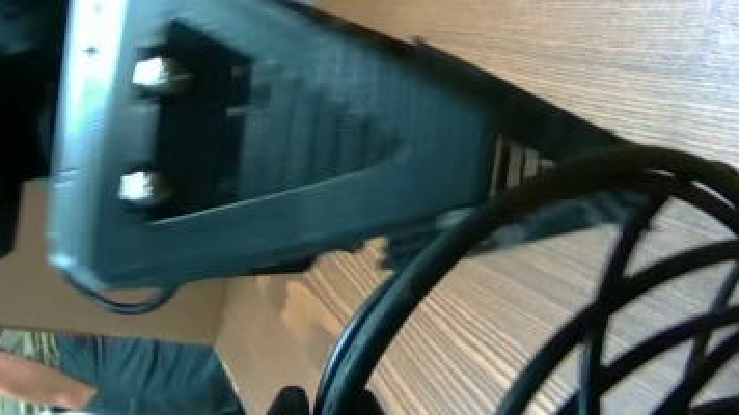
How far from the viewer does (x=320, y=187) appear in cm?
10.8

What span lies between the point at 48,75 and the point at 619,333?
29.1cm

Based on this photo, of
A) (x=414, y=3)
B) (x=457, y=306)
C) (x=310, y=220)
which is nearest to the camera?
(x=310, y=220)

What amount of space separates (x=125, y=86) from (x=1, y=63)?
10.8 cm

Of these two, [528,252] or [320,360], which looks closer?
[528,252]

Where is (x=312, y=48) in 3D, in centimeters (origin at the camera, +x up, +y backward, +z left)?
(2.6, -10.9, 0.9)

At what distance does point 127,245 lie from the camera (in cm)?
12.2

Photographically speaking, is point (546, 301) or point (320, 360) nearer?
point (546, 301)

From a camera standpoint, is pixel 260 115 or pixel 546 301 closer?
pixel 260 115

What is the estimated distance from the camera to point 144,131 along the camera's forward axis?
122mm

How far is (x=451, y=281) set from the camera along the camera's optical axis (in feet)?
1.576

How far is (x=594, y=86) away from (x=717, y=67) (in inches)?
2.90

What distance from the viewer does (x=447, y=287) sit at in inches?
19.09

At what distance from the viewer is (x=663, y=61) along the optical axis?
1.123 ft

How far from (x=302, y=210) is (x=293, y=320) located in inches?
24.51

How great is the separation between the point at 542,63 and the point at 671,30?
0.299 ft

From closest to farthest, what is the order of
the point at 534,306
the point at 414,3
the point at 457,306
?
the point at 534,306
the point at 457,306
the point at 414,3

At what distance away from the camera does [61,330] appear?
871 mm

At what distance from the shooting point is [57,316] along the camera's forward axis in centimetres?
86.1

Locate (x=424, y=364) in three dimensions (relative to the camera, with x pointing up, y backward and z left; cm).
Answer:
(-11.3, -49.8, -3.9)

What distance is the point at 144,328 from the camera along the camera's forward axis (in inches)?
35.93

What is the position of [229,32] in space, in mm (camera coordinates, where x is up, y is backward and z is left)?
(31, -115, 25)
